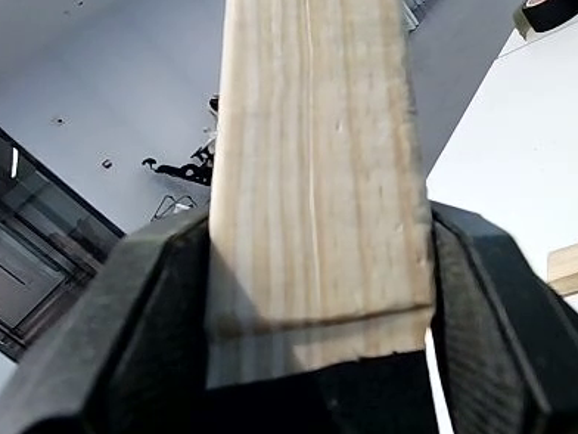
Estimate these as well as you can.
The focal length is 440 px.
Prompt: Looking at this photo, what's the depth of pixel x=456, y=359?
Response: 7.2 centimeters

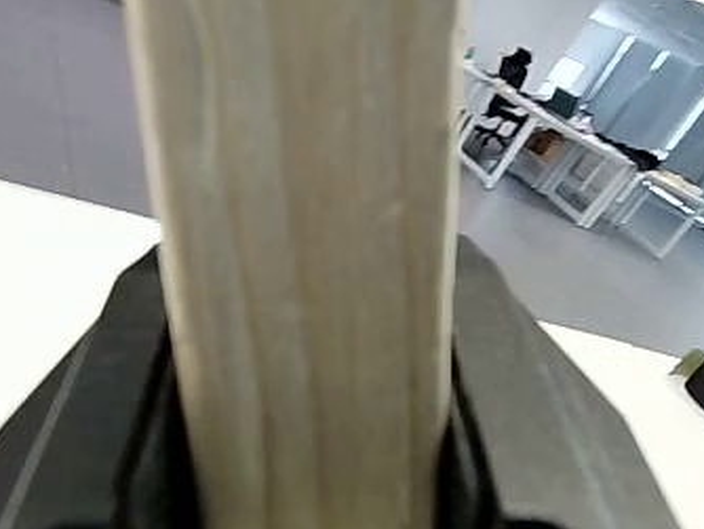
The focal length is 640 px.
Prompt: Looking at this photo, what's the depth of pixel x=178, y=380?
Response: 6.3 centimeters

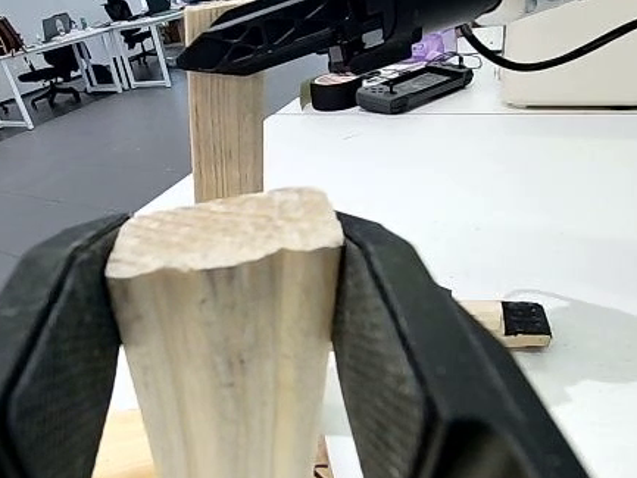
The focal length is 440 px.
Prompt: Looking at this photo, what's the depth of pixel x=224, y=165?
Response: 21.3 centimeters

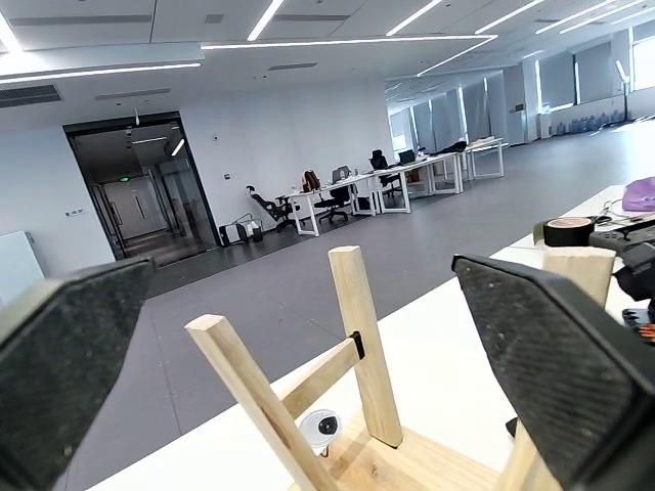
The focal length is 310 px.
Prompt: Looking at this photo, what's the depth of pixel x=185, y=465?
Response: 41.2 centimeters

